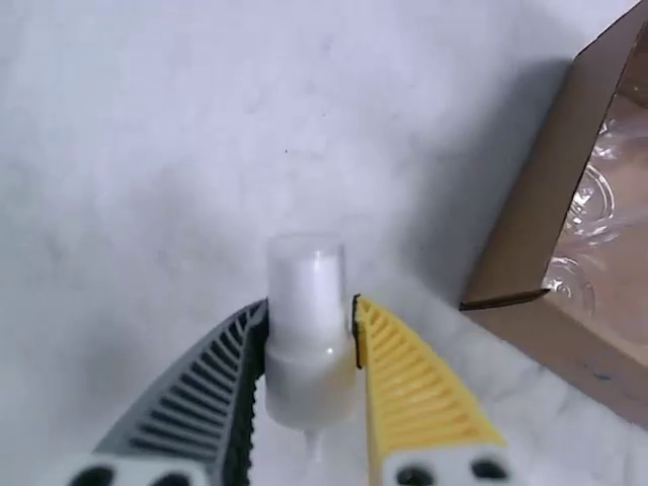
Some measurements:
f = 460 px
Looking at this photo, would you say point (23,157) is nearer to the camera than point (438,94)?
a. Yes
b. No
a
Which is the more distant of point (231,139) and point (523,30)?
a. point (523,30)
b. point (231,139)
a
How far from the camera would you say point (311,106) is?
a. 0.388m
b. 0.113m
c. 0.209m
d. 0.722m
c
